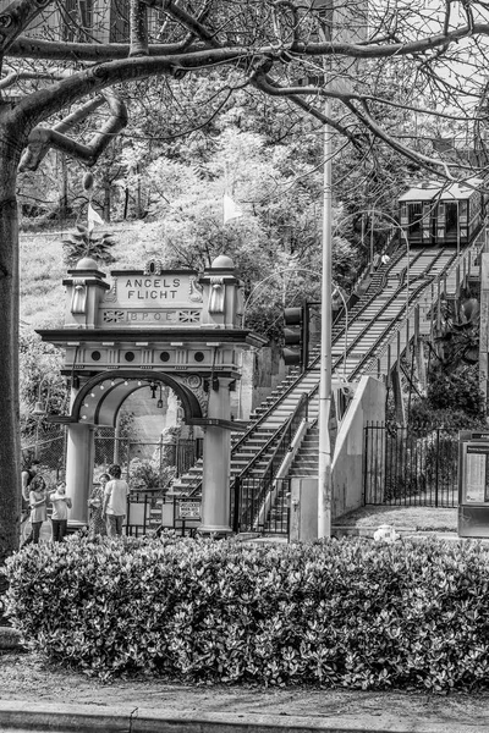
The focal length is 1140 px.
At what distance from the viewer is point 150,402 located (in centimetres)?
4444

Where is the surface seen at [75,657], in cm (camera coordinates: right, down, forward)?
(-136, 235, 916)

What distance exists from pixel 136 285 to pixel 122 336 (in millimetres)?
1245

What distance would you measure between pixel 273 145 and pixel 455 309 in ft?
34.8

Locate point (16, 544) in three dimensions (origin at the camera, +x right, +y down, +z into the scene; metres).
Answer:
(-2.01, 1.57, 10.02)

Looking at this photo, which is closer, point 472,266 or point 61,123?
point 61,123

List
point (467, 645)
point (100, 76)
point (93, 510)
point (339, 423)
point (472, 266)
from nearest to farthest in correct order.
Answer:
point (467, 645)
point (100, 76)
point (93, 510)
point (339, 423)
point (472, 266)

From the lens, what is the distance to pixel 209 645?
8.78 m

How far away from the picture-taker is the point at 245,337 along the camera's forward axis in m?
24.5

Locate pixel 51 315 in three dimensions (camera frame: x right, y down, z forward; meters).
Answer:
(-8.45, -2.23, 49.91)

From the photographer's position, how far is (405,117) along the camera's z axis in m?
12.7

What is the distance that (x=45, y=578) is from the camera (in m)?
9.27

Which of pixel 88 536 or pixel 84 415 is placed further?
pixel 84 415

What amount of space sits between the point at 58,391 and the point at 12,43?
34.8 metres

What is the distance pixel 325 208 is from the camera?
23156 millimetres

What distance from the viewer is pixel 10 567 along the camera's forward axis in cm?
940

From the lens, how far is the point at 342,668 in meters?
8.77

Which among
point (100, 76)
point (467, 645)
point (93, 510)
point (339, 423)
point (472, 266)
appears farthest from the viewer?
point (472, 266)

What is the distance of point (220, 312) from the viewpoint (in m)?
24.8

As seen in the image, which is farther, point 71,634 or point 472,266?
point 472,266

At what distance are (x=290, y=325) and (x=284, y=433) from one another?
909 cm

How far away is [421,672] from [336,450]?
62.9ft

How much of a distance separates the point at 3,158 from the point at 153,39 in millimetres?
3854
